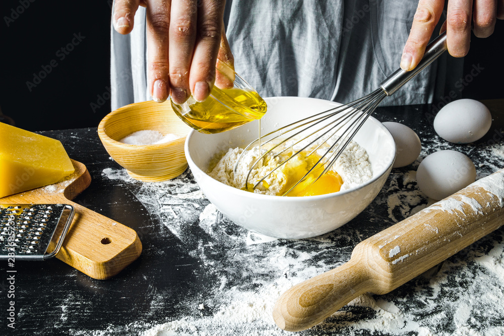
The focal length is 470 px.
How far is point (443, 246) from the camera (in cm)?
36.9
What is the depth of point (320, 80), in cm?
64.5
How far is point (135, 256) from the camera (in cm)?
39.9
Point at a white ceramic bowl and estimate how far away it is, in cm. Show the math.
Location: (286, 207)
Endpoints: (194, 175), (387, 175)
Apparent span = 387 - 194 = 193 px
Real span: about 16.0 cm
Distance = focal length * real span / apparent span = 470 * 16.0 / 193 = 39.0 cm
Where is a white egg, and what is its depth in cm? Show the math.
Location: (445, 174)
Endpoints: (417, 182), (474, 164)
Apparent span = sqrt((474 - 417)^2 + (182 - 164)^2) = 60 px
Real span: about 5.8 cm
Distance = focal length * real span / apparent span = 470 * 5.8 / 60 = 45.4 cm
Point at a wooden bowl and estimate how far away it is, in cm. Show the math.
Location: (145, 154)
Endpoints: (107, 115), (185, 168)
Apparent span = sqrt((185 - 107)^2 + (168 - 115)^2) = 94 px
Real span: about 10.0 cm
Distance = focal length * real span / apparent span = 470 * 10.0 / 94 = 50.0 cm
